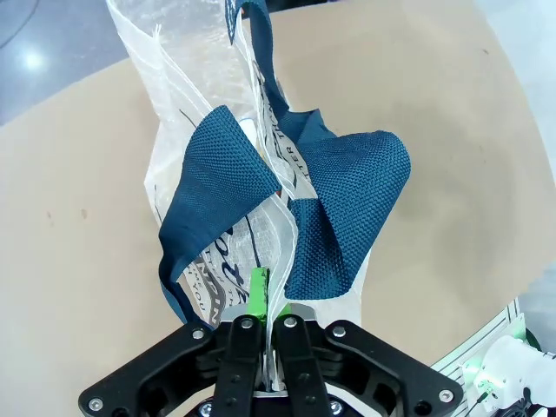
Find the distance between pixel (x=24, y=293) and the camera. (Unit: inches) Approx. 13.6 inches.
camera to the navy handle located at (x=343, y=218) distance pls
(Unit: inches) Approx. 3.8 inches.
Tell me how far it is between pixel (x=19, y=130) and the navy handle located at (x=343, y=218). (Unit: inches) Approx. 20.2 inches.
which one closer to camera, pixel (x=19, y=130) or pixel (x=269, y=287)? Pixel (x=269, y=287).
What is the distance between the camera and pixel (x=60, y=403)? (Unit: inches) Approx. 13.0 inches.
